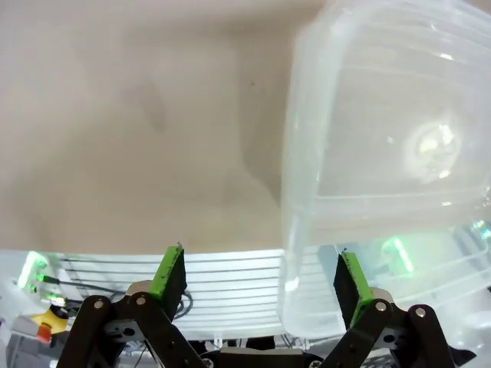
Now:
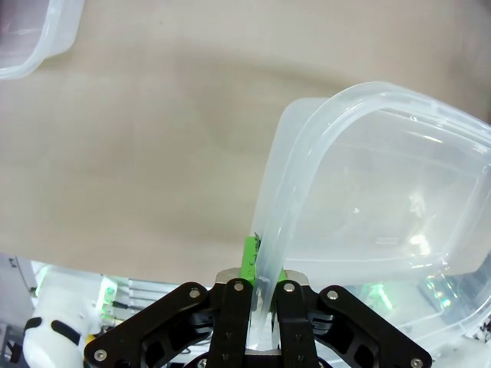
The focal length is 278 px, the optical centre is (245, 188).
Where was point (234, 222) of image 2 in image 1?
[33, 156]
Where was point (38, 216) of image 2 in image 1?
out of view
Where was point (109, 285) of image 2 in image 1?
[39, 259]
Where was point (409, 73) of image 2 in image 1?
out of view
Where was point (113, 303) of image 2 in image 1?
[45, 278]
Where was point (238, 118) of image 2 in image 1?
out of view
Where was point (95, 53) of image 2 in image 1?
out of view
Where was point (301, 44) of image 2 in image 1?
out of view
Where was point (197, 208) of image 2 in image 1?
out of view
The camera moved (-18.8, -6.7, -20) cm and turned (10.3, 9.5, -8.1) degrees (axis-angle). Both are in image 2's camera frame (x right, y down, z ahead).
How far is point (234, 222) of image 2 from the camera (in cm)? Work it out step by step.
Match in image 1: (33, 156)
Lens distortion: too large to triangulate
Estimated depth ≈ 35.7 cm
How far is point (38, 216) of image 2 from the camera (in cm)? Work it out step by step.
Match in image 1: out of view, so can't triangulate
Estimated depth ≈ 30.5 cm
